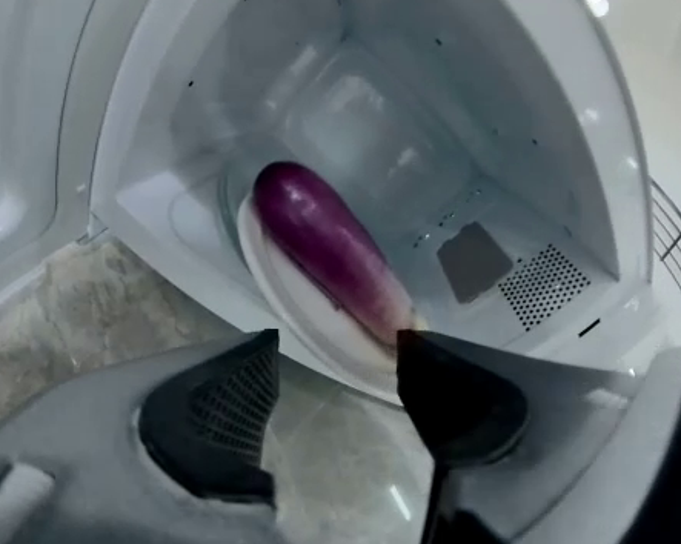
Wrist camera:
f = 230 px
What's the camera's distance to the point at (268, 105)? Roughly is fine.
9 in.
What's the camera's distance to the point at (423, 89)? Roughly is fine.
8 in.
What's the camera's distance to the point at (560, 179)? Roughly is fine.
5 in.
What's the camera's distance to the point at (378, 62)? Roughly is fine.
9 in.
